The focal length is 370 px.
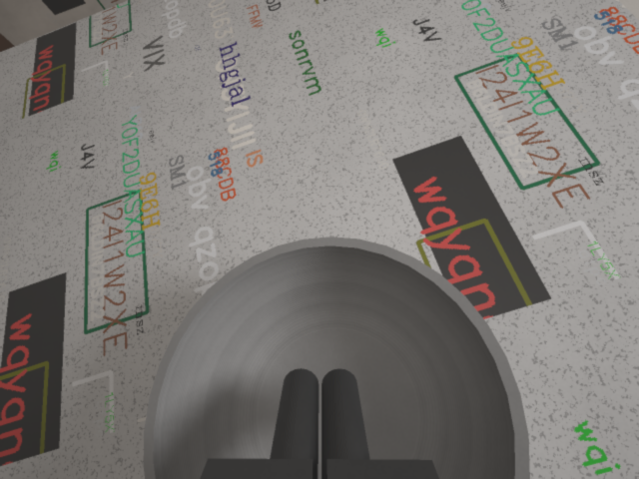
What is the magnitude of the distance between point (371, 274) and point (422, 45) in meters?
0.12

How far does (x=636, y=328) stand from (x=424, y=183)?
0.272 feet

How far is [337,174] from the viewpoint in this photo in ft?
0.53

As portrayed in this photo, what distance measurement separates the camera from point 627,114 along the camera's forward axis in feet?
0.47

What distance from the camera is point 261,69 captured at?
19.6 cm

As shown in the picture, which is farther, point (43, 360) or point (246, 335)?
point (43, 360)

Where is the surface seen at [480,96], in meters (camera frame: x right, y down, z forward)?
(0.069, -0.062, 0.161)

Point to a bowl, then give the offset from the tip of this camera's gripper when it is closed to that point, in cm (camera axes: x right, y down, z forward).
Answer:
(321, 326), offset (0.1, -1.4, 2.2)

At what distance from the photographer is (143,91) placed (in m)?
0.21

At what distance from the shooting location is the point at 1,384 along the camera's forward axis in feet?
0.51

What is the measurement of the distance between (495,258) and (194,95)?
0.17 meters

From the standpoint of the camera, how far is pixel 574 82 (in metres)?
0.15

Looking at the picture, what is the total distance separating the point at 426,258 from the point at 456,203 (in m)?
0.03

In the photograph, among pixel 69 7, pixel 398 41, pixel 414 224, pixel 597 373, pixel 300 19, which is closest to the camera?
pixel 597 373

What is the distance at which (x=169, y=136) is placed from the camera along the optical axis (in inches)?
7.51

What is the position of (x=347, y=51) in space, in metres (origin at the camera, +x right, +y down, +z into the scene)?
(0.014, -0.094, 0.188)

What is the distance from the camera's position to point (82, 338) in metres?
0.16
